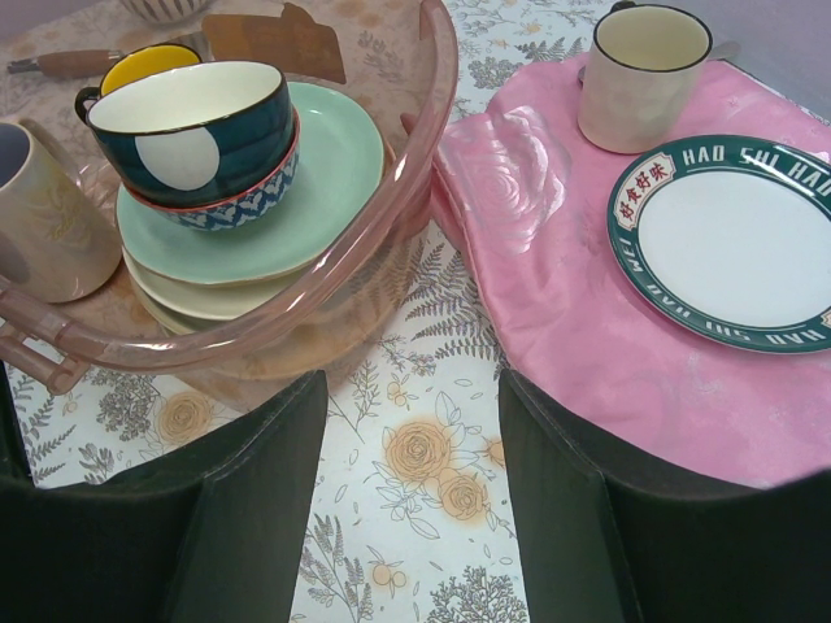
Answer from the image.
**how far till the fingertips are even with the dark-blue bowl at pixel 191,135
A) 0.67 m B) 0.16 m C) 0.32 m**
B

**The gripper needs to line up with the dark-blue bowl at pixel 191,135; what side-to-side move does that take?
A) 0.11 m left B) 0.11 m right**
A

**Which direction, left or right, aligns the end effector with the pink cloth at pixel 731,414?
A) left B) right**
B

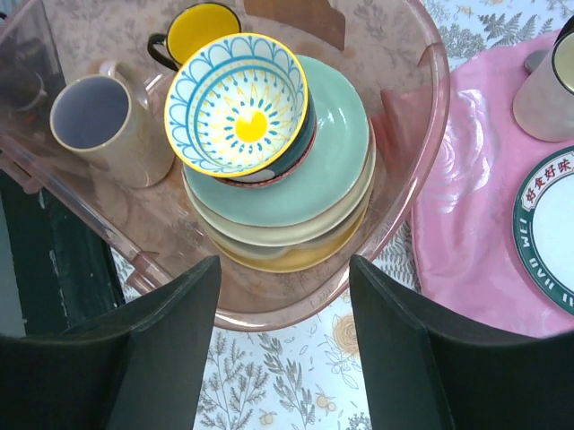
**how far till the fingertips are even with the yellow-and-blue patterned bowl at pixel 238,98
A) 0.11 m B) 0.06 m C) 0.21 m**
C

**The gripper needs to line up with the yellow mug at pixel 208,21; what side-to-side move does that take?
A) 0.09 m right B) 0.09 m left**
B

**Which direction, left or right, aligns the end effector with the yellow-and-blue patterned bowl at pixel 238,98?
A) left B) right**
A

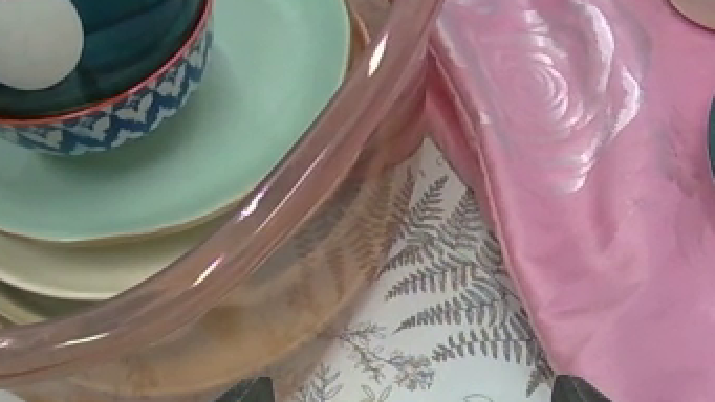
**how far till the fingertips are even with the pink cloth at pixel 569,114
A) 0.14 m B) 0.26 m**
B

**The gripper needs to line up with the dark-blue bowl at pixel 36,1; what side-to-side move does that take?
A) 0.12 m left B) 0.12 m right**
A

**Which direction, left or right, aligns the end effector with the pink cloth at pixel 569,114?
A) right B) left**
A

